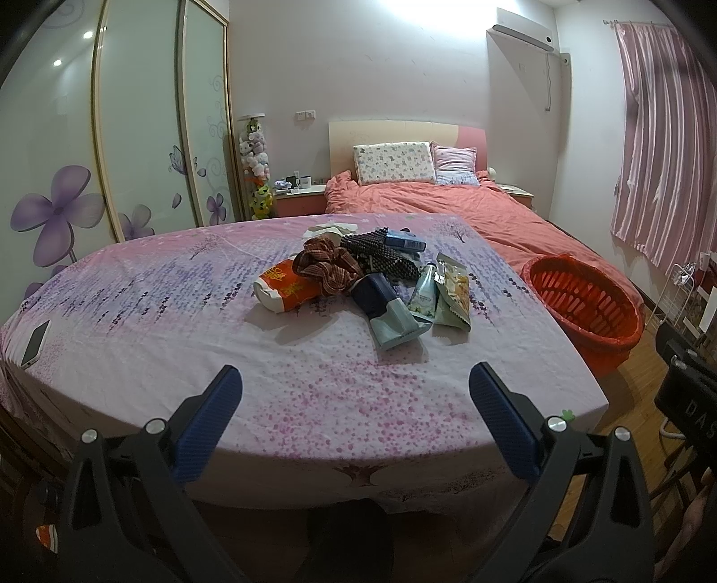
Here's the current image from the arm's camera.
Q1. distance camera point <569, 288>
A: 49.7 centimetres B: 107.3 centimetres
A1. A

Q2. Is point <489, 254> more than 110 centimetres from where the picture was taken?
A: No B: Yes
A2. A

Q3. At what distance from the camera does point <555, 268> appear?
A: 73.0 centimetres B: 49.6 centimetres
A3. B

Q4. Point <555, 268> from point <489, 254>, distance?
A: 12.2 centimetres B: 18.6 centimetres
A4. B

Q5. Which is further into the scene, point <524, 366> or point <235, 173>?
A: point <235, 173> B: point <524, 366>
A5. A

